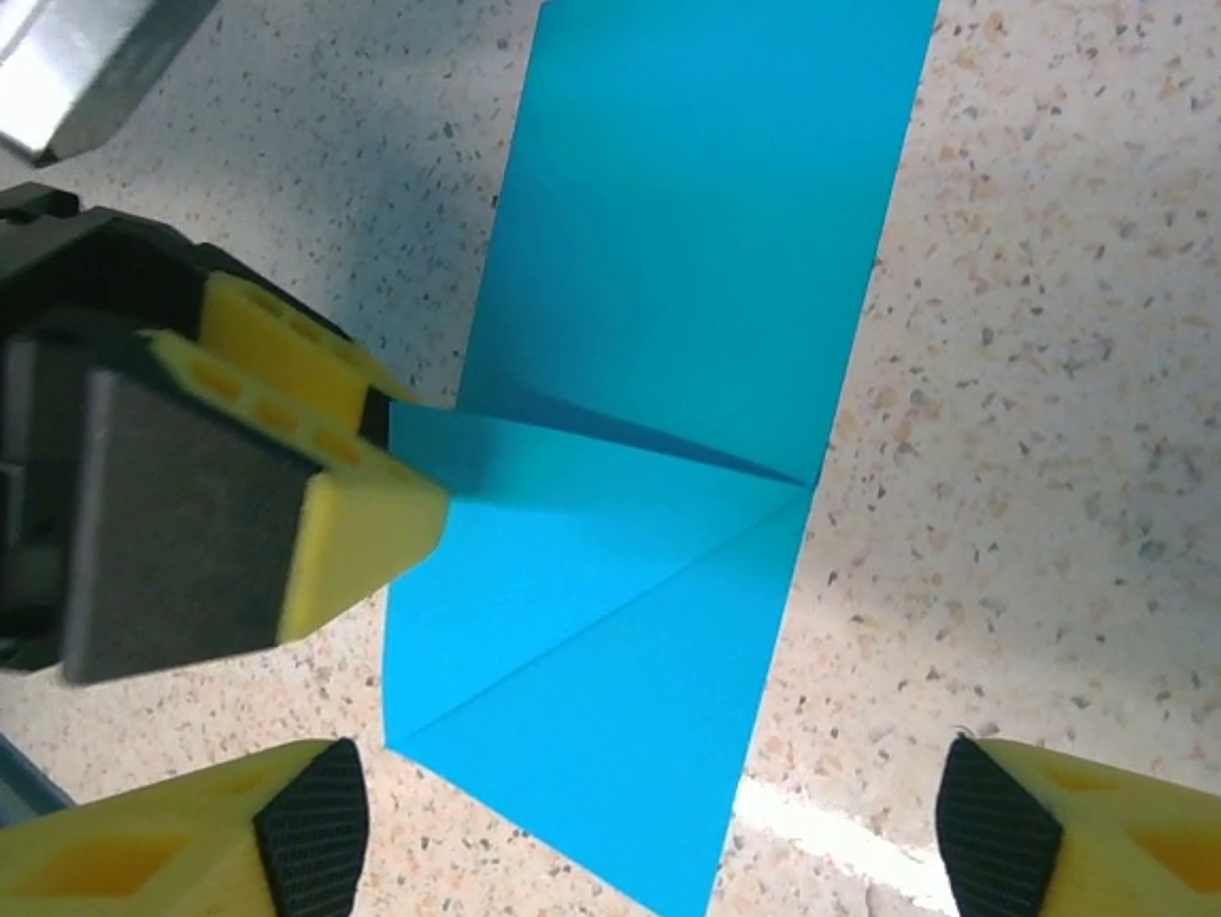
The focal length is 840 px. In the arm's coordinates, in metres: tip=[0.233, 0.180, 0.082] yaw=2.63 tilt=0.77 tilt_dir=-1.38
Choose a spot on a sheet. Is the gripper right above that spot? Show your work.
Sheet: pixel (703, 230)
Going straight down, the gripper lands at: (866, 689)
Gap right in the picture ≈ -0.032 m
Gap up in the picture ≈ 0.096 m
Picture right, in the arm's axes = (cos(yaw), sin(yaw)) = (cos(2.63), sin(2.63)) = (-0.872, 0.490)
Picture up, in the arm's axes = (-sin(yaw), cos(yaw)) = (-0.490, -0.872)
Move = gap right * picture right + gap up * picture up = -0.032 * (-0.872, 0.490) + 0.096 * (-0.490, -0.872) = (-0.019, -0.099) m
New position = tip + move = (0.233, 0.180) + (-0.019, -0.099) = (0.214, 0.081) m
Distance to move = sqrt((-0.019)^2 + (-0.099)^2) = 0.101 m
Lined up (within 0.02 m)? 0.101 >= 0.02, so no
